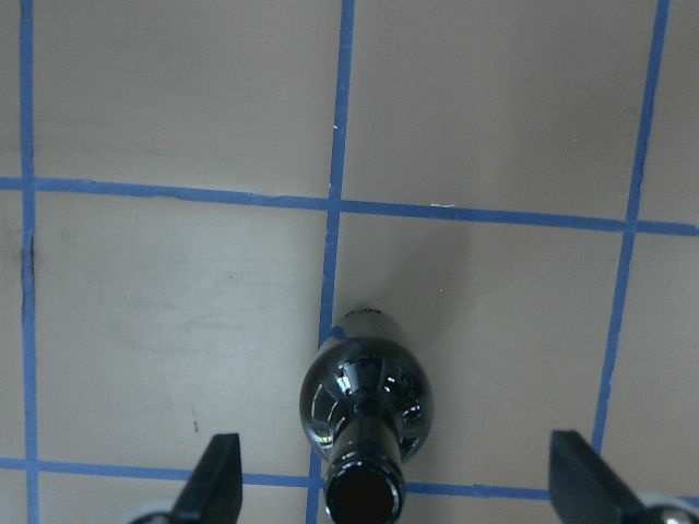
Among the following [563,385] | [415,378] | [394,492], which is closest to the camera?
[394,492]

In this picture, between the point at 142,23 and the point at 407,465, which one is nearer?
the point at 142,23

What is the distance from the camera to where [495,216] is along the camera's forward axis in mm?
409

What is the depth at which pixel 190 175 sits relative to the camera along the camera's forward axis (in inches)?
15.73

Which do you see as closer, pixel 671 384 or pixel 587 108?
pixel 587 108

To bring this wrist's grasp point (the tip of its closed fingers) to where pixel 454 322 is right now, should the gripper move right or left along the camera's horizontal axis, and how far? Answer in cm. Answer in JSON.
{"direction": "right", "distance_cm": 7.2}

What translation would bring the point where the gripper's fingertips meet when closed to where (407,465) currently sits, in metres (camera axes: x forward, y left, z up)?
(0.275, -0.034, -0.118)

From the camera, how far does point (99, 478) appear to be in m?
0.432

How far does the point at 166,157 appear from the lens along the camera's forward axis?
1.304ft

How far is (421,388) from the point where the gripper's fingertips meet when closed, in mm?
129

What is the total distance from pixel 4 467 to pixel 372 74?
17.73 inches

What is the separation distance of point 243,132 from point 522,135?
221 millimetres

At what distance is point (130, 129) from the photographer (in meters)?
0.394

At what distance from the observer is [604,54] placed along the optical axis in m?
0.394

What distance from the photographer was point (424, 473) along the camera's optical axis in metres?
0.437

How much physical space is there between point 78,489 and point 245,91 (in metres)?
0.365

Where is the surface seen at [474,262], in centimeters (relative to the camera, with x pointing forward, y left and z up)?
(41.3, -9.8, -0.1)

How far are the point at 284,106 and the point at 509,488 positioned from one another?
375 mm

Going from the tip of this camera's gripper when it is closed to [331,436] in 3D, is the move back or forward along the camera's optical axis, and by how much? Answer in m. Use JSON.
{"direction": "forward", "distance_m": 0.112}

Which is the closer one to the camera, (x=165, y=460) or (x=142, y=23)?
(x=142, y=23)

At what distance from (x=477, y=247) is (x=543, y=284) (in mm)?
63

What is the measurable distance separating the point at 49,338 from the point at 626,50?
1.697ft

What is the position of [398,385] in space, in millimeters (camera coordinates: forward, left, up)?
(277, -24, -68)

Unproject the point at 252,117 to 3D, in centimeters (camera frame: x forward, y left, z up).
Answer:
(39.5, 7.9, 11.2)

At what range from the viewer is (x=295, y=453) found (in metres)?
0.432

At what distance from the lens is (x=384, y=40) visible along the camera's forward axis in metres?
0.389

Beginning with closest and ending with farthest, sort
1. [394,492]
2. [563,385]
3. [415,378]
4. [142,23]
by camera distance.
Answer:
[394,492]
[415,378]
[142,23]
[563,385]
